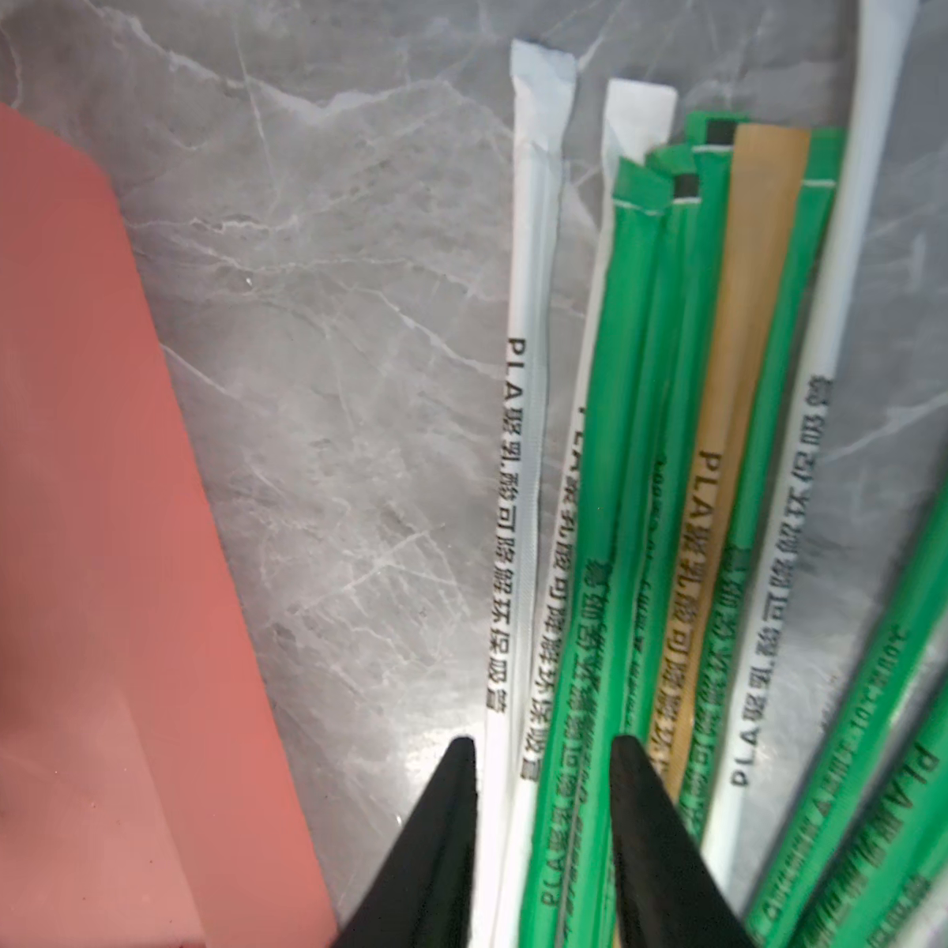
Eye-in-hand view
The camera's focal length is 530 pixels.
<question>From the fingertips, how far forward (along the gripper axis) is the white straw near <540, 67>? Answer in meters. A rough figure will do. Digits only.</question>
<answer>0.09</answer>
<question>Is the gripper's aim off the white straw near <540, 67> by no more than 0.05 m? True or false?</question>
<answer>false</answer>
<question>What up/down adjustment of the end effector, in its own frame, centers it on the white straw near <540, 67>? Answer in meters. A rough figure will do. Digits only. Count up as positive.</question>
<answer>0.11</answer>
